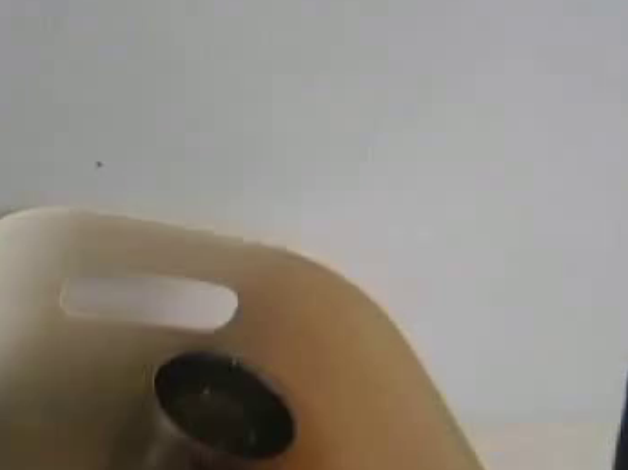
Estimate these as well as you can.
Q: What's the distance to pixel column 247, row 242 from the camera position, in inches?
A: Maybe 14.8 in.
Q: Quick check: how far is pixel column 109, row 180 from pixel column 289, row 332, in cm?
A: Somewhere around 11.3 cm.
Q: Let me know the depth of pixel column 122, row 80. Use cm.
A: I'd say 30.7 cm.
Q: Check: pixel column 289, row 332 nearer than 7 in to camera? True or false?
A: False
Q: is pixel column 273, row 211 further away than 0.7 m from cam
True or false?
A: False
